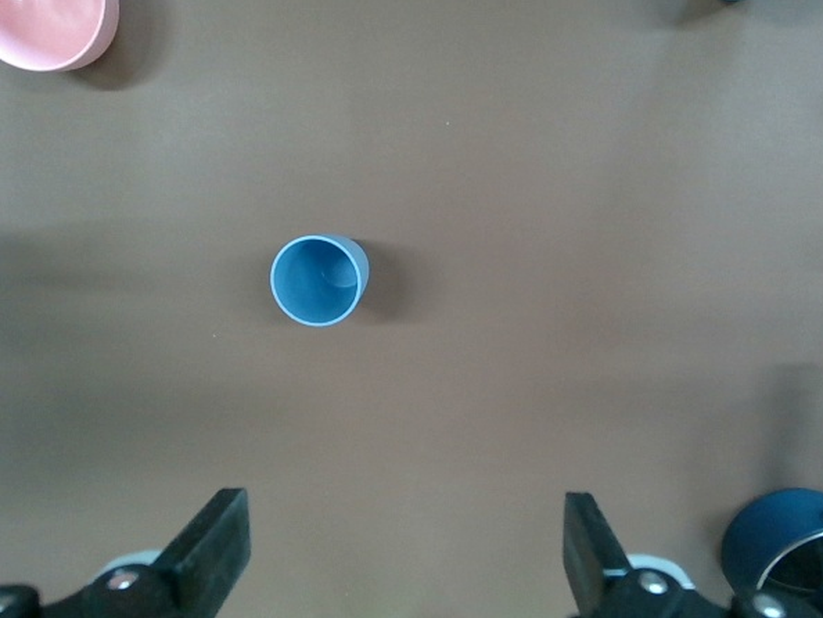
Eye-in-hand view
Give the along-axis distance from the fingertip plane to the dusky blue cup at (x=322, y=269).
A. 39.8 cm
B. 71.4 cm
A
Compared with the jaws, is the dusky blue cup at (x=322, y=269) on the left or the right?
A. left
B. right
A
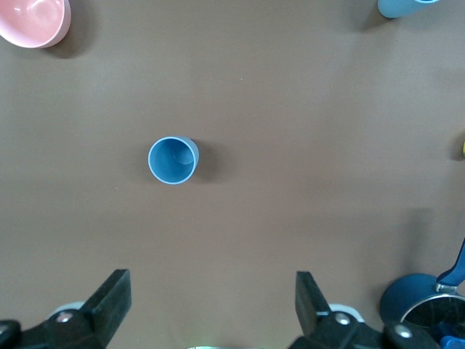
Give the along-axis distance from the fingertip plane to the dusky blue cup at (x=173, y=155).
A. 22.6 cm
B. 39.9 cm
B
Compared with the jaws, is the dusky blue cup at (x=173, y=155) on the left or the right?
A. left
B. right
A
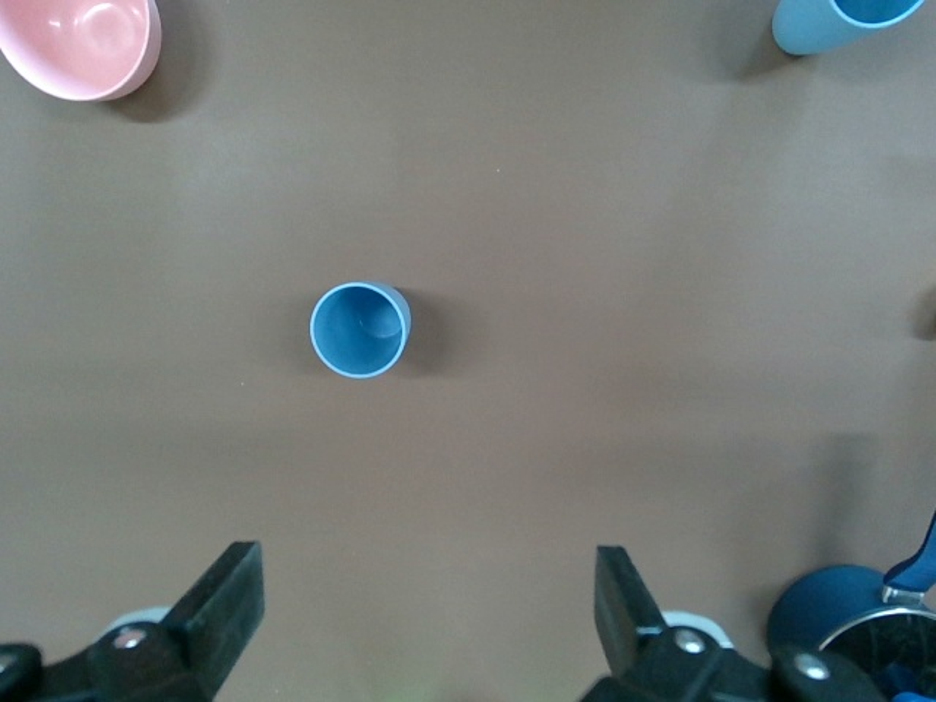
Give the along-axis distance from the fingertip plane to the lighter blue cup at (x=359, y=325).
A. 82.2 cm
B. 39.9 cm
B
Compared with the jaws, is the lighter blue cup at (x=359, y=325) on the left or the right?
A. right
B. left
B
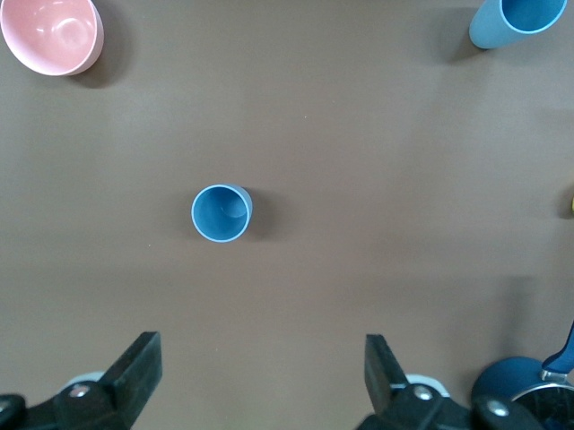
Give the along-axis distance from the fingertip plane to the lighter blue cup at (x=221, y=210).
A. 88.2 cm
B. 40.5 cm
B
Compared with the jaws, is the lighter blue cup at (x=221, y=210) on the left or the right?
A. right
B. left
B
